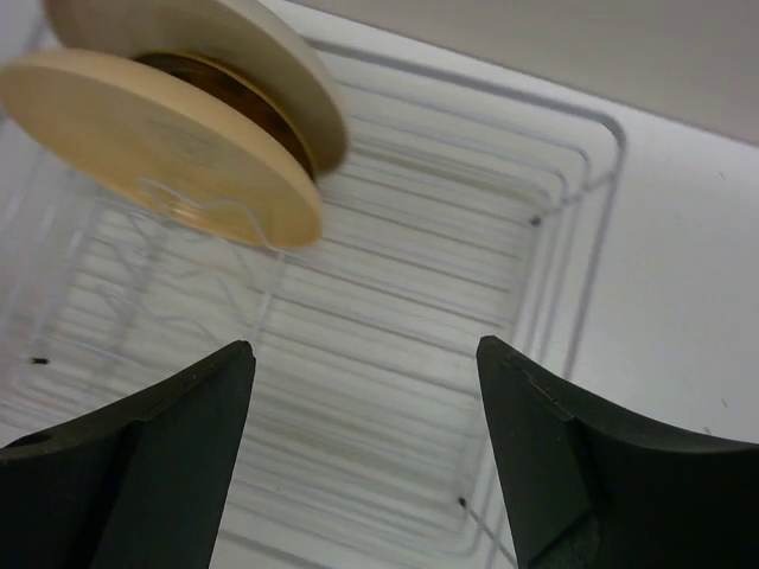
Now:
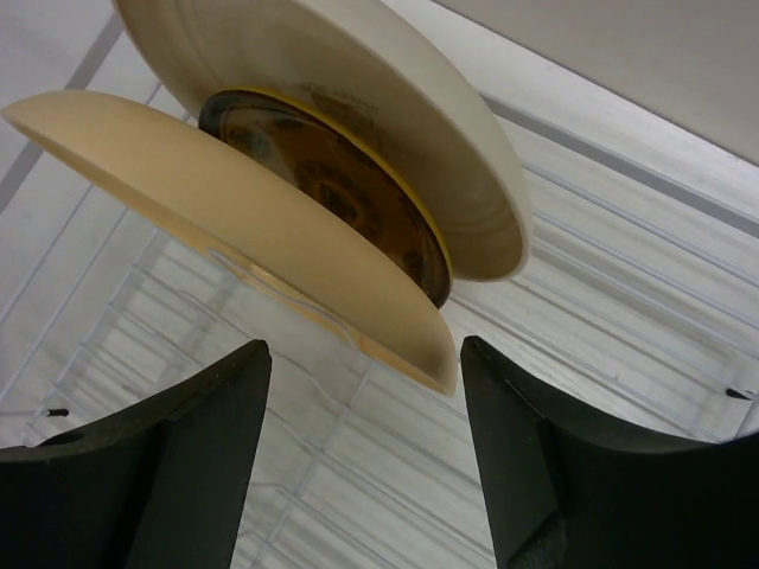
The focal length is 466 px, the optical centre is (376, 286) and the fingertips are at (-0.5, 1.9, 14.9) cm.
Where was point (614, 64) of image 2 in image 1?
[384, 5]
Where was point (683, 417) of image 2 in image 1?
[508, 247]
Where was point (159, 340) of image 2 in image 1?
[112, 287]
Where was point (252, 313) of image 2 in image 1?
[184, 249]
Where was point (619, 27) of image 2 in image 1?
out of view
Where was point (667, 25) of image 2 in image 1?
out of view
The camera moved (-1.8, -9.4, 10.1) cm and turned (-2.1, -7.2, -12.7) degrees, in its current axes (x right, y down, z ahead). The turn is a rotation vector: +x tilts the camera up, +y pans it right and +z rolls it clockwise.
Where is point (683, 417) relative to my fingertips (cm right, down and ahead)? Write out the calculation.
Match in image 1: (508, 247)
Lens distortion: small
Corrected for the turn = (508, 247) rotated by (2.1, 7.2, 12.7) degrees = (582, 266)
Shift in y = 266 - 417 = -151 px
Pixels from centre = 266 - 286 = -20 px
Depth = (focal length · move down - pixels from centre · move ahead) / shift = (466 · (-9.4) - (-20) · 10.1) / (-151) = (-4380.4 - (-202)) / (-151) = -4178.4 / (-151) = 27.7 cm
Right of the camera ≈ 18.8 cm
Down from the camera ≈ 8.0 cm
From the fingertips = (right, down, depth) - fingertips = (18.8, 8.0, 27.7) - (-0.5, 1.9, 14.9) = (19.3, 6.1, 12.8) cm
If I closed now, would that point be between the fingertips? no
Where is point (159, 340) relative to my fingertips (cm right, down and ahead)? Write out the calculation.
Match in image 1: (112, 287)
Lens distortion: small
Corrected for the turn = (112, 287) rotated by (2.1, 7.2, 12.7) degrees = (191, 222)
Shift in y = 222 - 340 = -118 px
Pixels from centre = 222 - 286 = -64 px
Depth = (focal length · move down - pixels from centre · move ahead) / shift = (466 · (-9.4) - (-64) · 10.1) / (-118) = (-4380.4 - (-646.4)) / (-118) = -3734 / (-118) = 31.6 cm
Right of the camera = (x - centre x) · depth / focal length = (159 - 376) · 31.6 / 466 = -14.7 cm
Down from the camera = (y - centre y) · depth / focal length = (340 - 286) · 31.6 / 466 = 3.7 cm
From the fingertips = (right, down, depth) - fingertips = (-14.7, 3.7, 31.6) - (-0.5, 1.9, 14.9) = (-14.2, 1.8, 16.7) cm
If I closed now, would that point be between the fingertips? no
